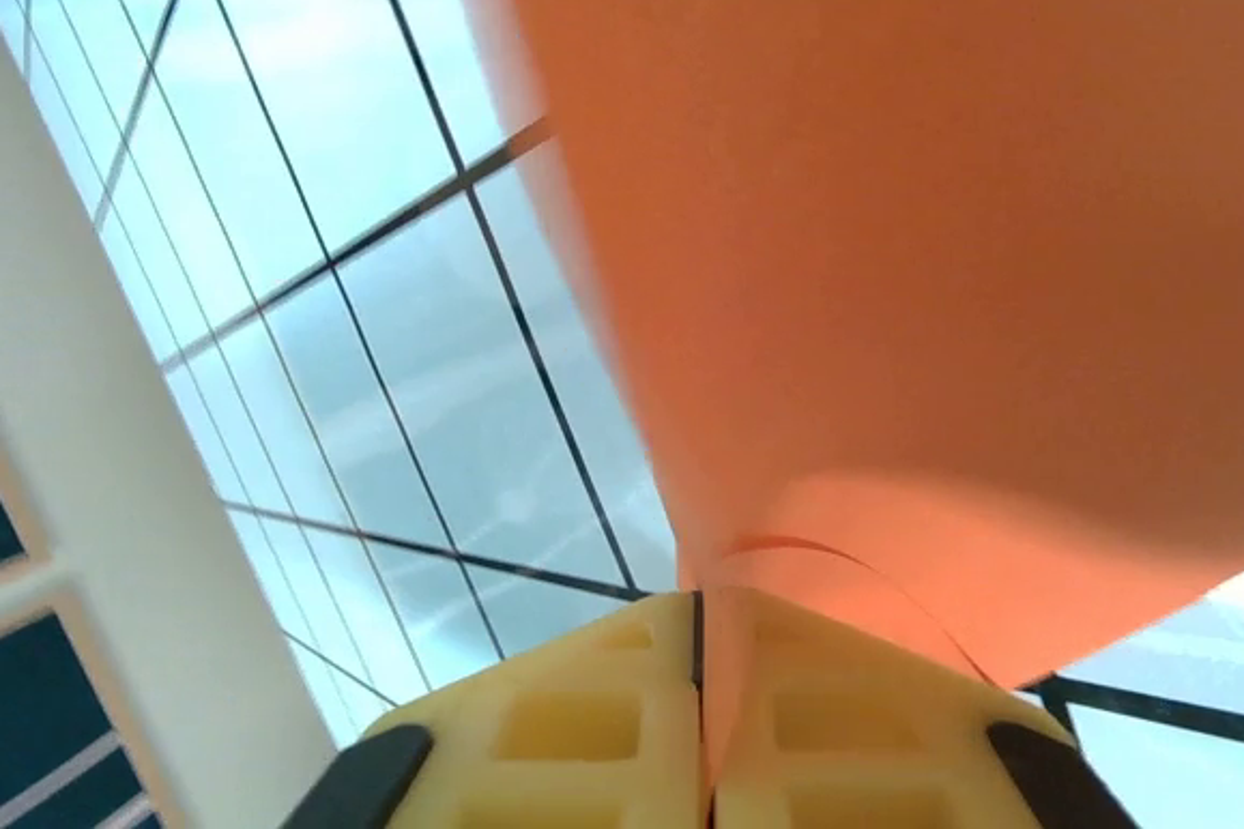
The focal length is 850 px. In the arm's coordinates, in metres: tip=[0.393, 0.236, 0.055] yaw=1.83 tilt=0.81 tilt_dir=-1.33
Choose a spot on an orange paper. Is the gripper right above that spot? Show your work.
Orange paper: at (961, 110)
Spot straight below the gripper: (913, 477)
Offset right in the image ≈ 0.002 m
Offset up in the image ≈ 0.051 m
Image right, in the arm's axes = (cos(yaw), sin(yaw)) = (cos(1.83), sin(1.83)) = (-0.256, 0.967)
Image up, in the arm's axes = (-sin(yaw), cos(yaw)) = (-0.967, -0.256)
Move = offset right × image right + offset up × image up = 0.002 × (-0.256, 0.967) + 0.051 × (-0.967, -0.256) = (-0.050, -0.011) m
New position = tip + move = (0.393, 0.236) + (-0.050, -0.011) = (0.343, 0.225) m
Length of the move = √((-0.050)² + (-0.011)²) = 0.051 m
Lined up (within 0.02 m)? 0.051 ≥ 0.02, so no
